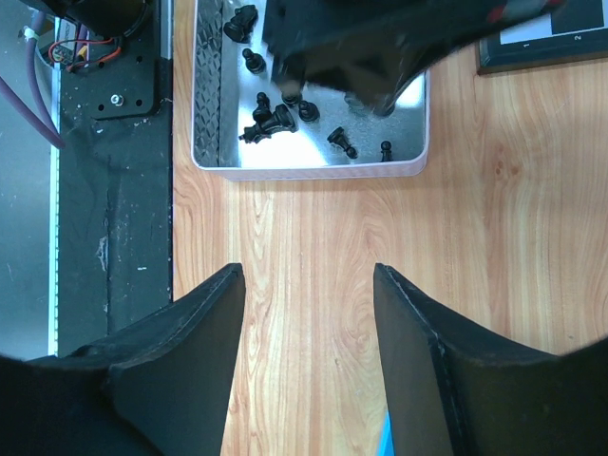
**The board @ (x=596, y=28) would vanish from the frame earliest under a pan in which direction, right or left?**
left

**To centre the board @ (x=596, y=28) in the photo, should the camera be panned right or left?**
right

